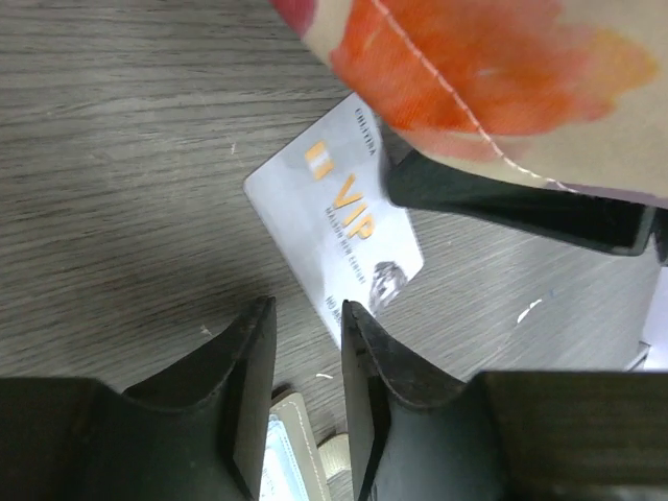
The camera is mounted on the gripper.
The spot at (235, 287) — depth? 14.0 cm
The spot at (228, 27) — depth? 11.6 cm
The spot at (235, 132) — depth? 12.5 cm
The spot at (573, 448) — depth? 3.1 cm
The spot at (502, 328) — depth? 27.2 cm
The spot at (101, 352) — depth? 11.8 cm
